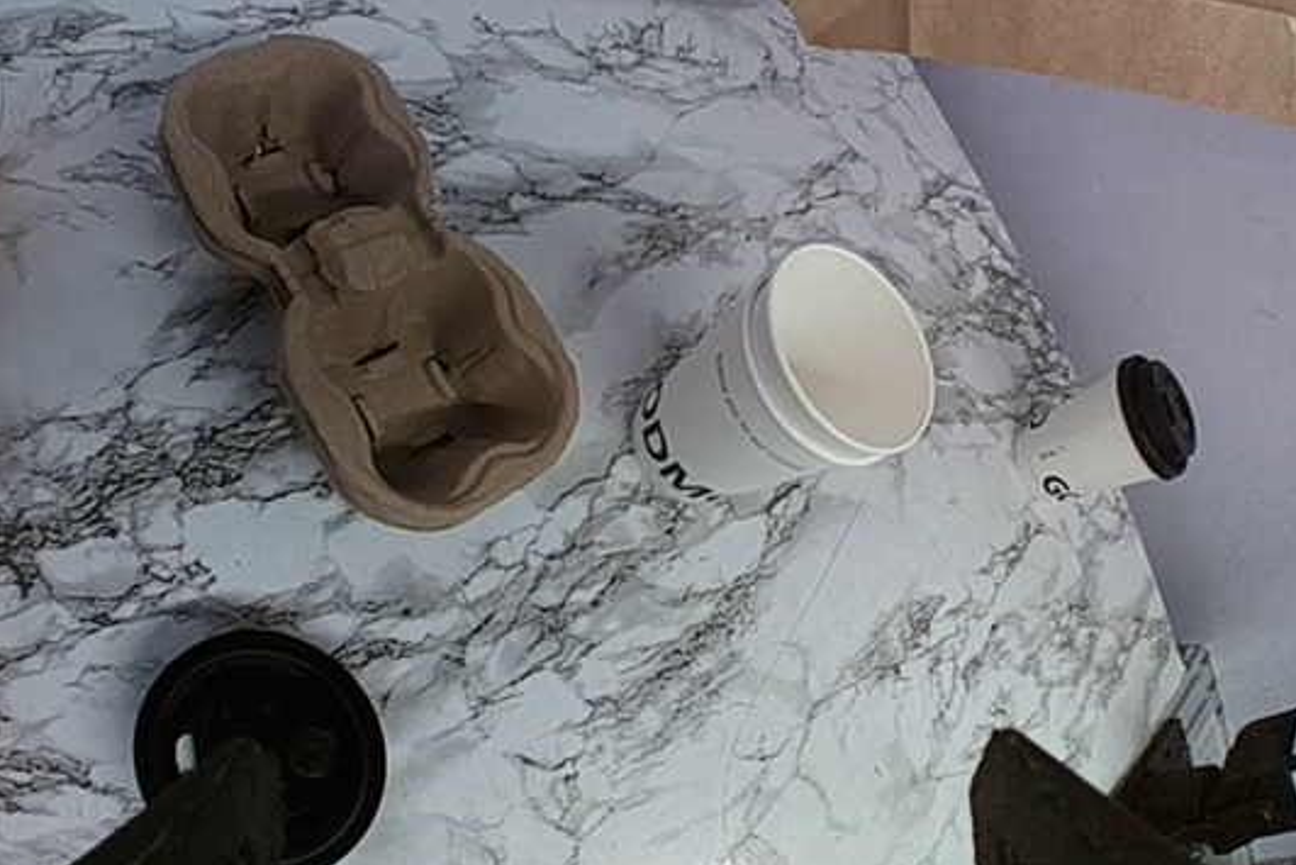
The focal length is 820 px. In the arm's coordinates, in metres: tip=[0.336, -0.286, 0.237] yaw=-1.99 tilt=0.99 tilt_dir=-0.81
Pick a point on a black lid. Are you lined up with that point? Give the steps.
Black lid: at (269, 688)
Where the gripper would land if it went straight down: (322, 746)
Offset right in the image ~ -0.021 m
Offset up in the image ~ 0.020 m
Image right, in the arm's axes = (cos(yaw), sin(yaw)) = (cos(-1.99), sin(-1.99)) = (-0.407, -0.913)
Image up, in the arm's axes = (-sin(yaw), cos(yaw)) = (0.913, -0.407)
Move = offset right * image right + offset up * image up = -0.021 * (-0.407, -0.913) + 0.020 * (0.913, -0.407) = (0.027, 0.011) m
New position = tip + move = (0.336, -0.286) + (0.027, 0.011) = (0.363, -0.275) m
Distance to move = sqrt(0.027**2 + 0.011**2) = 0.029 m
Lined up (within 0.02 m)? 0.029 >= 0.02, so no
